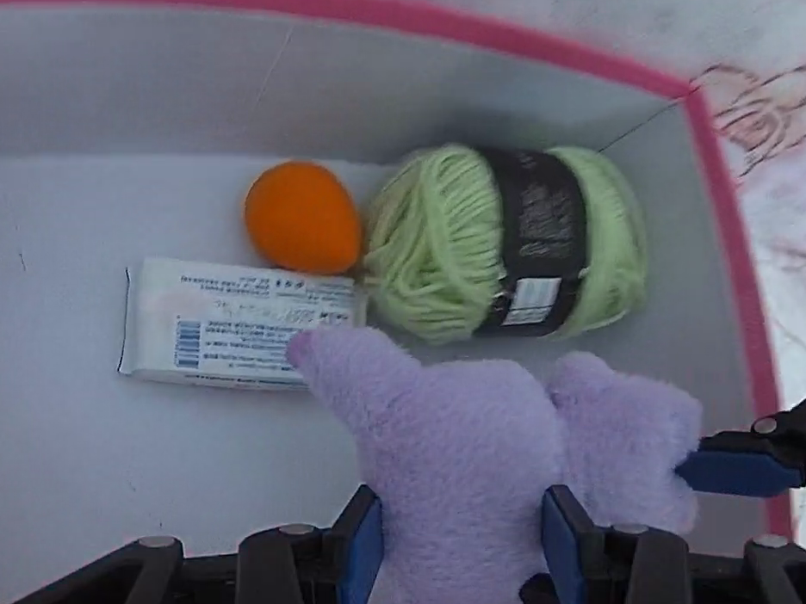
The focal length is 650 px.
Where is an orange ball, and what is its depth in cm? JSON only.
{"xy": [302, 217], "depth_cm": 22.7}
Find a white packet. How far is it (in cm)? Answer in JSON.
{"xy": [236, 320], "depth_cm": 22.0}
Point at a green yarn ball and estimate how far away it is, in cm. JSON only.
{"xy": [511, 243], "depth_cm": 22.5}
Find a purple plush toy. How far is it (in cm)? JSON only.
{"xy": [455, 475], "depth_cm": 13.8}
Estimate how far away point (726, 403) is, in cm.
24.5
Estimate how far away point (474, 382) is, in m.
0.149
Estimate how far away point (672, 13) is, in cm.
21.4
